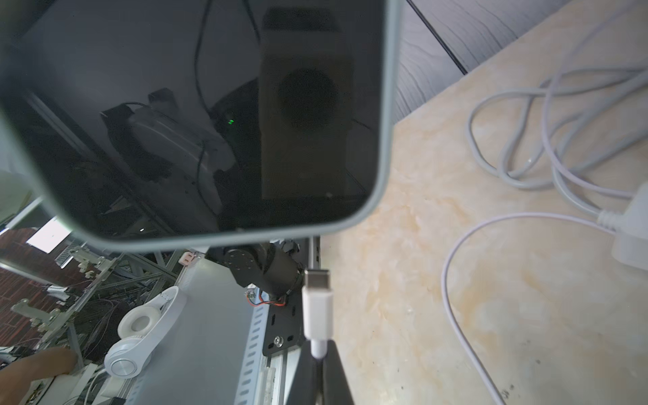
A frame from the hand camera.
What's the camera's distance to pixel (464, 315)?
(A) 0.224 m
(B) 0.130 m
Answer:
A
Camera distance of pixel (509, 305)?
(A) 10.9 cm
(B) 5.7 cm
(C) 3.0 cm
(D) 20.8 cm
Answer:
D
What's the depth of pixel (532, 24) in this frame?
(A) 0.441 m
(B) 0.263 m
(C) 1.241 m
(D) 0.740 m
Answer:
A
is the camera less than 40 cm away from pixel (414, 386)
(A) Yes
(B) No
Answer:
A
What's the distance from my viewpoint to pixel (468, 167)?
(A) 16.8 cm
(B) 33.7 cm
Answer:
B
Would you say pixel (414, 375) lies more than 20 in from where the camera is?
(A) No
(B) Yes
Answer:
A
